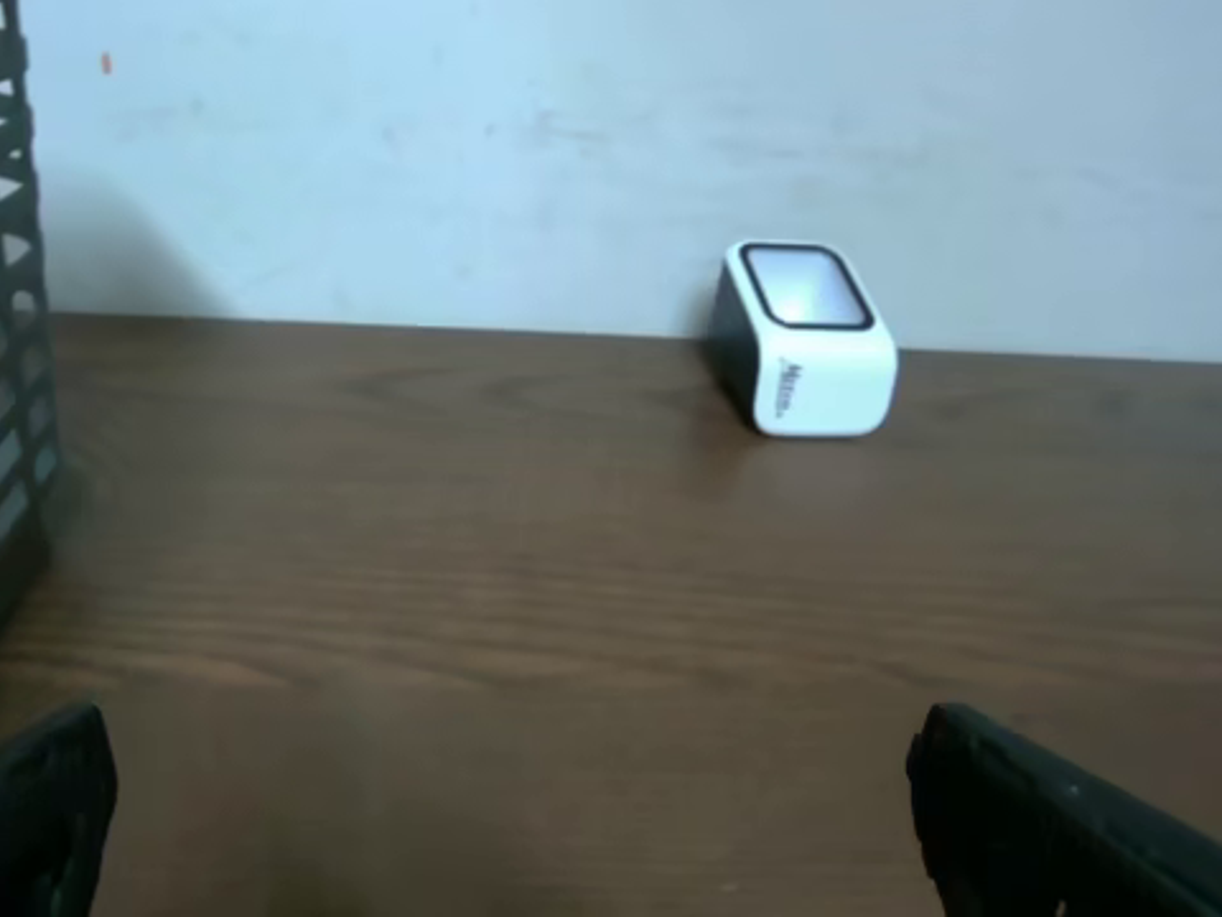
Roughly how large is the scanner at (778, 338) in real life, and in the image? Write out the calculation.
Physical span ≈ 13.0 cm
Opposite edges: (703, 338), (892, 338)
Span in pixels = 892 - 703 = 189 px
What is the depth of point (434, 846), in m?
0.27
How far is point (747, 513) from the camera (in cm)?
44.2
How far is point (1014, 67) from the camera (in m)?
0.55
